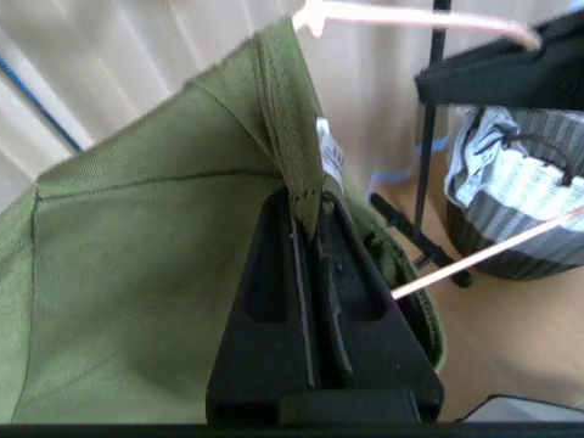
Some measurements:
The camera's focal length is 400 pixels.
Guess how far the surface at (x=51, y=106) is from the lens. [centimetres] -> 60.7 centimetres
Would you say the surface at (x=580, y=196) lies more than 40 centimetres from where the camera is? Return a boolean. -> true
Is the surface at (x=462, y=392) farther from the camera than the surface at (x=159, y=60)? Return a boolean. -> true
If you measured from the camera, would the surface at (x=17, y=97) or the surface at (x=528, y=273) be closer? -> the surface at (x=17, y=97)
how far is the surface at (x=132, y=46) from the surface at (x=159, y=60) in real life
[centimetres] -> 5.3 centimetres
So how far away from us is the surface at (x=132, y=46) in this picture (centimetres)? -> 62.8 centimetres
